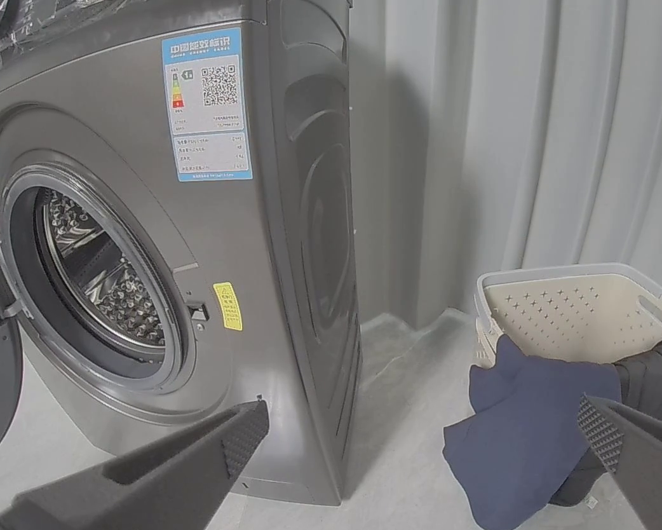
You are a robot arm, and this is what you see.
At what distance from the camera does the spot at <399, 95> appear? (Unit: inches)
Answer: 26.9in
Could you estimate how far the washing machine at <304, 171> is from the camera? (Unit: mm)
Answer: 338mm
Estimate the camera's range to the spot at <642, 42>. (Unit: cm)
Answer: 45.9cm
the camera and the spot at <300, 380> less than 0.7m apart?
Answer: yes
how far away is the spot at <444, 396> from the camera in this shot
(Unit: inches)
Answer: 29.0in
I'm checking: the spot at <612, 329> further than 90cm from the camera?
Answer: no
